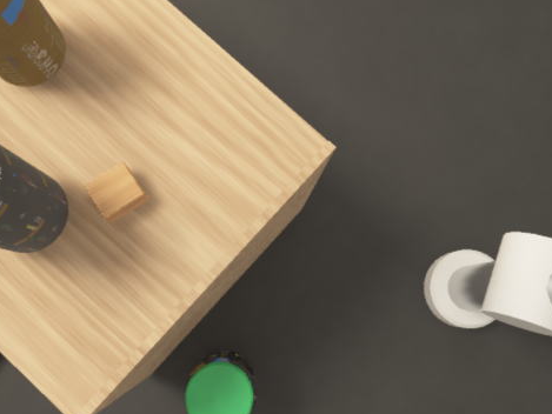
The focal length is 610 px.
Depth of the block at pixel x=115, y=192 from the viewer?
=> I'd estimate 0.440 metres.
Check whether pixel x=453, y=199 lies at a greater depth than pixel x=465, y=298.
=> Yes.
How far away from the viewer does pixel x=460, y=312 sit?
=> It's about 0.744 metres away.
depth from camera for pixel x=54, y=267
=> Roughly 0.454 metres from the viewpoint.
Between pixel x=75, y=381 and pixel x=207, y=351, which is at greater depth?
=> Pixel x=207, y=351 sits farther back.
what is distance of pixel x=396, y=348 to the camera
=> Around 0.769 metres.
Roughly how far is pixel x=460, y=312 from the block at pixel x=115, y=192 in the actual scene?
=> About 0.477 metres, straight-line.
